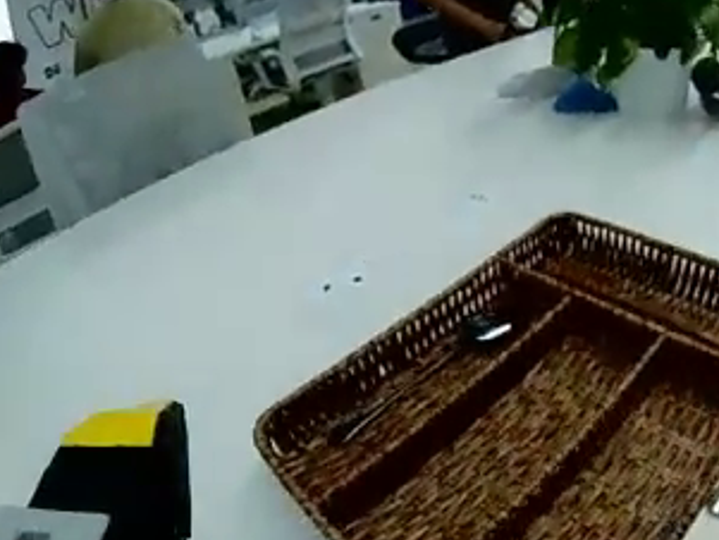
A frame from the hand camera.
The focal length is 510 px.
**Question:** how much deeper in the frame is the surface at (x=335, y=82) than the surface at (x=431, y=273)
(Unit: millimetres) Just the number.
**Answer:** 2313

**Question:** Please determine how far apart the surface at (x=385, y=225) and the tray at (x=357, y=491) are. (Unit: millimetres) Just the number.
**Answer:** 372

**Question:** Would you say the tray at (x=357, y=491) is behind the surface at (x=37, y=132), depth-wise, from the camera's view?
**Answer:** No.

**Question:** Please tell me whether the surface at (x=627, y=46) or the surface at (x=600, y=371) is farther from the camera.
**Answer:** surface at (x=627, y=46)

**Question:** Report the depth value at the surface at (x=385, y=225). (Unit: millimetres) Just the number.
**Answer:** 615

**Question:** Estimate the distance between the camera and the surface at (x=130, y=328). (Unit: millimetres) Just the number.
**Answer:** 557

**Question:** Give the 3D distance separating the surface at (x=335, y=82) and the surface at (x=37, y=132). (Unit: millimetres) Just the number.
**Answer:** 2202

